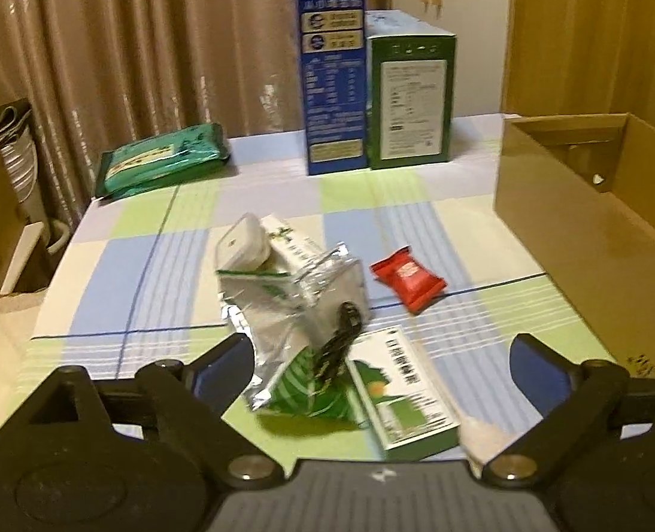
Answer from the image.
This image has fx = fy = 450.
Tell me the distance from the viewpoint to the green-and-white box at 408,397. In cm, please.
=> ~30.7 centimetres
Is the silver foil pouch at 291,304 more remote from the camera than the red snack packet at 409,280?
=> No
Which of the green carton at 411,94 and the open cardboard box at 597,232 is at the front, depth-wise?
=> The open cardboard box
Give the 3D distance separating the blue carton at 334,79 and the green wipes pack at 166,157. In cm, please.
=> ~26.7 centimetres
